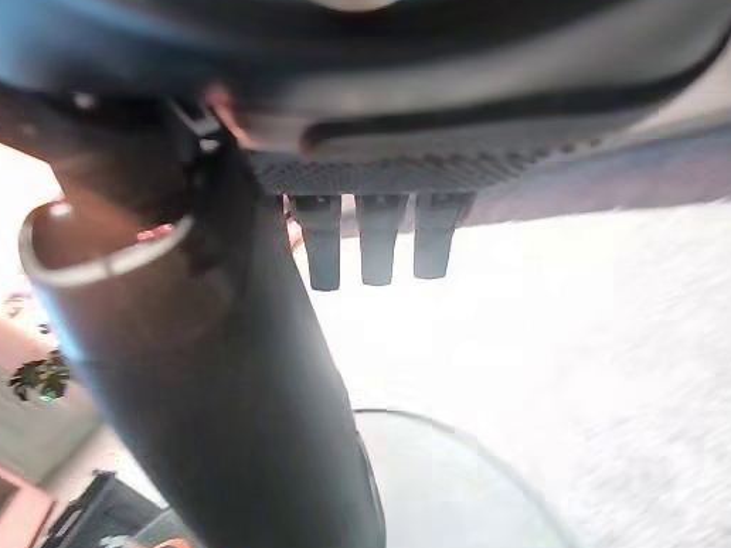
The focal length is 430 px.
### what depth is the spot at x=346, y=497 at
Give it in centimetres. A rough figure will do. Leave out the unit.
9

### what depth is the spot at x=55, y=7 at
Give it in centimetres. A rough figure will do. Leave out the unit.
4

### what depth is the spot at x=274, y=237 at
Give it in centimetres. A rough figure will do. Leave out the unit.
7

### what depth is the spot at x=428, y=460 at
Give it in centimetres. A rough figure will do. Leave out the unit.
22

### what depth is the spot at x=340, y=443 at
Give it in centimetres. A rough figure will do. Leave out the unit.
9

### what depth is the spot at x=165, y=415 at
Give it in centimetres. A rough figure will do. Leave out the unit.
7

